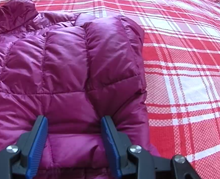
<question>Range to the point at (172, 85)?</question>
<answer>0.176m.</answer>
<question>Judging from the image, how far is the point at (183, 16) from the point at (26, 31)?</question>
<answer>0.375m.</answer>
<question>Between the point at (122, 8) and the point at (26, 31), which is nearer the lens?</question>
<answer>The point at (26, 31).</answer>
<question>Say the depth of the point at (148, 145).</question>
<answer>0.106m.</answer>
<question>I want the one farther from the camera, the point at (106, 153) or the point at (157, 129).</question>
<answer>The point at (157, 129).</answer>
